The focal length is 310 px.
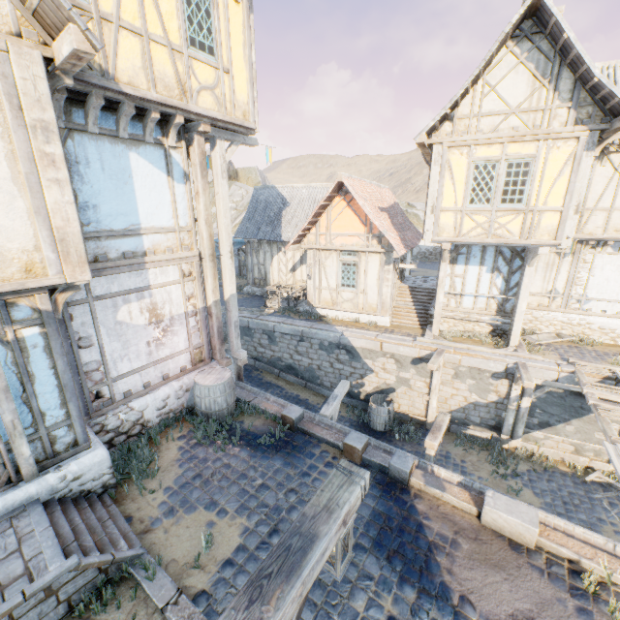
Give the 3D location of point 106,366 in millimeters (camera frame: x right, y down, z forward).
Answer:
(-4214, 1171, 6406)

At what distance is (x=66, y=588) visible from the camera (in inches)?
157

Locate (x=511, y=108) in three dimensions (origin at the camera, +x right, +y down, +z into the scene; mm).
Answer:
(5681, -5654, 8719)

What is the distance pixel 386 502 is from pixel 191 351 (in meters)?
5.64

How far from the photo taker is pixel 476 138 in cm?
923

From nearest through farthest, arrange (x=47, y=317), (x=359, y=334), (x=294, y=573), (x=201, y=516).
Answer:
1. (x=294, y=573)
2. (x=47, y=317)
3. (x=201, y=516)
4. (x=359, y=334)

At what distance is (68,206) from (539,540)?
8776 millimetres

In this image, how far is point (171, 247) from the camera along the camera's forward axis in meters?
7.13

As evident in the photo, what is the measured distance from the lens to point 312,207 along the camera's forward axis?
695 inches

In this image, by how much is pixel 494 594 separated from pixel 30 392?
733cm

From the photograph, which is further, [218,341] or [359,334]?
[359,334]

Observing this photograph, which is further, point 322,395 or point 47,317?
point 322,395

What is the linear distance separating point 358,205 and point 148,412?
10.6 m

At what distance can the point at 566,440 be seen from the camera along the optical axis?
1060 cm

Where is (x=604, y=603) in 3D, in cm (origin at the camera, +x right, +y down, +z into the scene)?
(396, 394, 417)

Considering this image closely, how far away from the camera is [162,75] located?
5805 millimetres

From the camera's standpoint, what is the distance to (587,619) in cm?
401

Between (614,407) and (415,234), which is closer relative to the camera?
(614,407)

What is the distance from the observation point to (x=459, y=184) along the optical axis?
981 centimetres

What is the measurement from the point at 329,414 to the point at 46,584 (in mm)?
5600

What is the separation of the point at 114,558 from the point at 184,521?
1.10 m

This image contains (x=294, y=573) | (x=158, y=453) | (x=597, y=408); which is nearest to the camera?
(x=294, y=573)

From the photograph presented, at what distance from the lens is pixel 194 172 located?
729 cm
